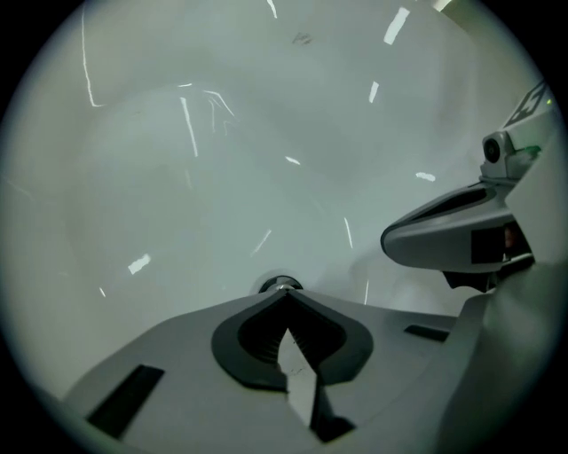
Tell me the distance from the viewpoint to point (262, 247). (in metres) Digits only.
0.171
How long would a straight line from point (288, 235) to point (275, 145) be? (in metres) Digits only.
0.155
Estimate the distance from the camera to point (307, 258). (in metres) Digits only.
0.186
Straight-line distance, point (307, 258) to point (322, 216)? (in metres) Digits only.
0.070
What's the 3D distance point (372, 294) to point (201, 146)? (in metres) Digits only.
0.385
How much distance separates the camera from point (372, 294)? (in metres) Digits only.
0.194
